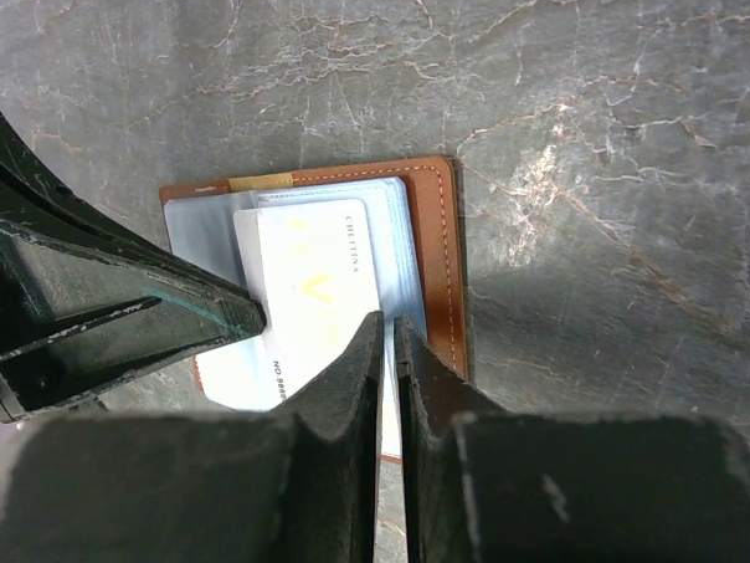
- the whitish credit card seen at (309, 290) distance to camera (cm): 16.6
- the whitish credit card seen at (309, 290) left/right from fingers (cm): left 2.7
